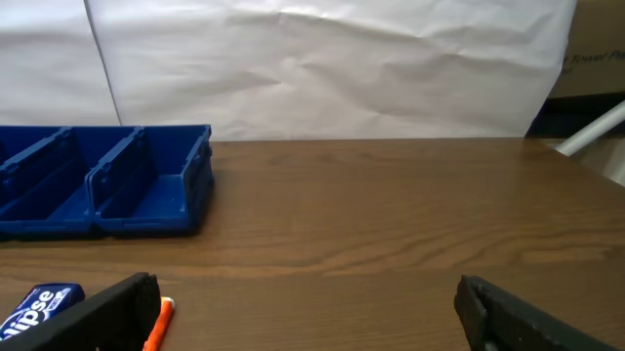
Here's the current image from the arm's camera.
Is the flat blue pack at (40, 307) to your left, gripper-wise?
Answer: Yes.
tcp to the flat blue pack at (40, 307) along the approach axis, how far
In cm, please. No need to be exact.
Answer: 9 cm.
What's the image-vertical offset of the flat blue pack at (40, 307) from the gripper's line in the wrist camera (cm)? No need to be exact.
Answer: Down by 13 cm.
